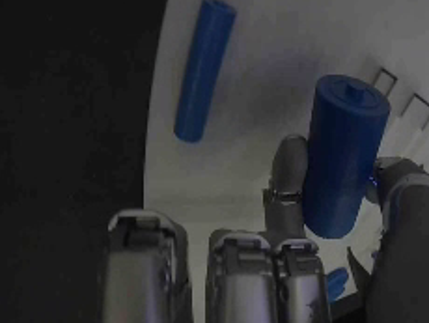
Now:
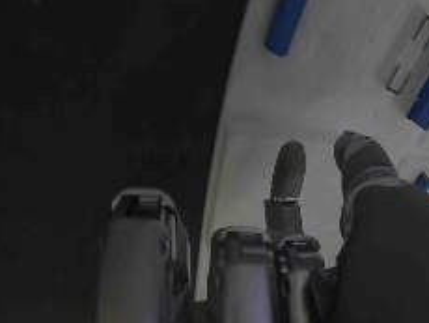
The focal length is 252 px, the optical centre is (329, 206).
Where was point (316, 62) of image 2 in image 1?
[244, 138]
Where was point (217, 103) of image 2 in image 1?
[138, 191]
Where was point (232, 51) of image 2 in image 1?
[144, 138]
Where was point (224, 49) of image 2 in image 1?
[136, 137]
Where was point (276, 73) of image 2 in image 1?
[198, 157]
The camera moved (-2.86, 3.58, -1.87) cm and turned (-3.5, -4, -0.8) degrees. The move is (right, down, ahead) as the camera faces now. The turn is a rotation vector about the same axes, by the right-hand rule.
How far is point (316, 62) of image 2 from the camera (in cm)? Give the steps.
Match in image 1: (244, 138)
Lens distortion: too large to triangulate
Depth by eye ≈ 15.3 cm
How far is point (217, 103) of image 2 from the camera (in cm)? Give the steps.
Match in image 1: (138, 191)
Lens distortion: too large to triangulate
Depth by eye ≈ 14.2 cm
